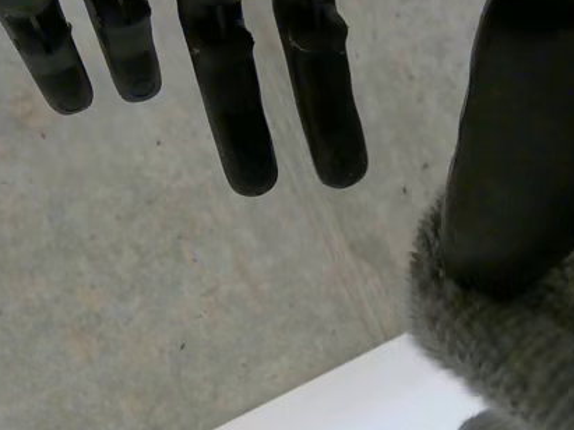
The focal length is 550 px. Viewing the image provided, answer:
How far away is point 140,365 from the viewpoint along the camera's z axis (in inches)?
23.88

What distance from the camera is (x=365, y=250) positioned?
641 mm

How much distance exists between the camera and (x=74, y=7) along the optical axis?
637mm

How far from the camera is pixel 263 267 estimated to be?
2.060 ft

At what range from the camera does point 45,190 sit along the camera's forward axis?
0.609 meters

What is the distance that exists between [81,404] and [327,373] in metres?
0.277

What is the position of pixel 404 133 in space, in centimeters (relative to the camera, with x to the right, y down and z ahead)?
(13.9, -9.6, 65.5)

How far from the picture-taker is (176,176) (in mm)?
625

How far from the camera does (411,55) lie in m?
0.662

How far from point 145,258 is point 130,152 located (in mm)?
120

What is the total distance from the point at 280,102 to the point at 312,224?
14.5 cm

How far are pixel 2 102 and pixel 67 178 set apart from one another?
0.106 m

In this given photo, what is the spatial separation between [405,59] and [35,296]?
502 millimetres

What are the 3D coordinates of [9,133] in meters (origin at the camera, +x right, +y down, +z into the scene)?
(-0.302, -0.088, 0.610)

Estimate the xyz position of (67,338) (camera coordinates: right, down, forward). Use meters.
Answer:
(-0.242, 0.137, 0.601)

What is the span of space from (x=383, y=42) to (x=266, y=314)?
0.348 metres

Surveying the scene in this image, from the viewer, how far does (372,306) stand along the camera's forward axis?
63.7 centimetres

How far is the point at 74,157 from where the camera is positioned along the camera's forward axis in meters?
0.615
